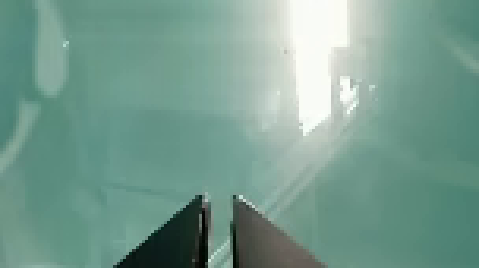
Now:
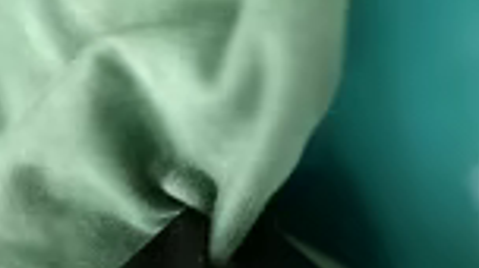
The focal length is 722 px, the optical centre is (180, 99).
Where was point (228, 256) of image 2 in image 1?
on the gripper
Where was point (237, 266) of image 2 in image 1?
on the gripper
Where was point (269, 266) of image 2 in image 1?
on the gripper
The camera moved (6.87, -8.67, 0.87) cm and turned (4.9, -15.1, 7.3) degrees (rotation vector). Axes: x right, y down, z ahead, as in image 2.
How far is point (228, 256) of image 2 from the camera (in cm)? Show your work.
In image 1: it moves with the camera, so can't triangulate
Depth ≈ 13.5 cm
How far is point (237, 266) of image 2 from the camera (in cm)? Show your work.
In image 1: it moves with the camera, so can't triangulate
Depth ≈ 13.0 cm
